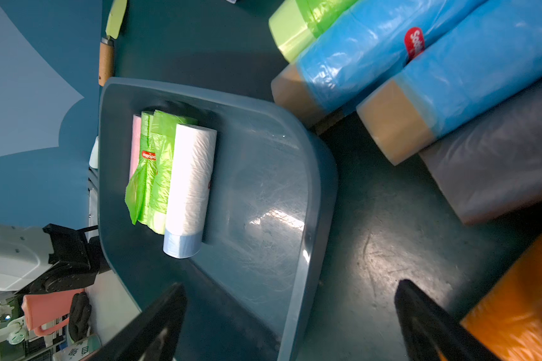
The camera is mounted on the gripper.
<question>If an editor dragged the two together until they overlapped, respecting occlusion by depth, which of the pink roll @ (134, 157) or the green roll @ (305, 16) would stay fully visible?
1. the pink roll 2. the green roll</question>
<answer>2.</answer>
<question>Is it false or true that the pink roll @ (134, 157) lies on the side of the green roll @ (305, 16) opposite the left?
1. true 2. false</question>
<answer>2.</answer>
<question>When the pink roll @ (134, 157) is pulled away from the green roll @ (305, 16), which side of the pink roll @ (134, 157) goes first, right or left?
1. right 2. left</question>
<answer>2.</answer>
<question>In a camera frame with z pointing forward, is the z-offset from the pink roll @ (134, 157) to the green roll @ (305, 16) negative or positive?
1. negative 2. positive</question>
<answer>1.</answer>
